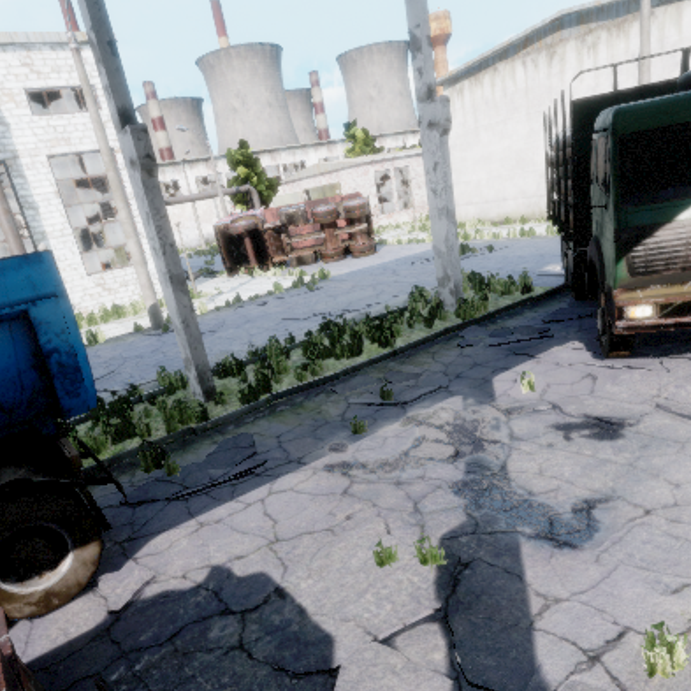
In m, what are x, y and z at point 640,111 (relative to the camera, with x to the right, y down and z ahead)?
(3.70, -2.87, 7.49)

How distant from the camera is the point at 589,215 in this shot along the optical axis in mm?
10061

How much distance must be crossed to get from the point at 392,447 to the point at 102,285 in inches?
914

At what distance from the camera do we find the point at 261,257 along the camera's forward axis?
31170 millimetres

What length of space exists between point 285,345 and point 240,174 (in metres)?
45.1

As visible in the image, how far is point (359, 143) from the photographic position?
208 feet

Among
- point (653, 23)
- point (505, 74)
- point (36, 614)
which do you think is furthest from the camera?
point (505, 74)

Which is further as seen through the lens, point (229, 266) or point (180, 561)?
point (229, 266)

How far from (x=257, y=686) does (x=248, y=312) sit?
16774 mm

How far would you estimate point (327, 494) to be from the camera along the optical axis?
21.6ft

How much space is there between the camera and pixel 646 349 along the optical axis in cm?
950

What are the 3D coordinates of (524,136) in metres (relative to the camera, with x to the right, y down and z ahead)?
(9.29, -10.60, 30.81)

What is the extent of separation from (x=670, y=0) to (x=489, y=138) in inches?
397

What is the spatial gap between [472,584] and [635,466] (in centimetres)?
259

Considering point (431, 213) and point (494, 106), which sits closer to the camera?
point (431, 213)

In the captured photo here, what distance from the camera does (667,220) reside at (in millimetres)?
7269

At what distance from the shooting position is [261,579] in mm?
5201

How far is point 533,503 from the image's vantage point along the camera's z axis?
5.66 metres

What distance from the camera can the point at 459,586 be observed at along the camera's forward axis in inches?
183

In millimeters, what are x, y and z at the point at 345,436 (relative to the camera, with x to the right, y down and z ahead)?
(-5, 1380, 8148)

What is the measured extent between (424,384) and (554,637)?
5975 mm

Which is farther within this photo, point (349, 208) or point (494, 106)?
point (494, 106)

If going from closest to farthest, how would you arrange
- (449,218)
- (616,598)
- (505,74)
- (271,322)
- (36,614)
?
(616,598)
(36,614)
(449,218)
(271,322)
(505,74)
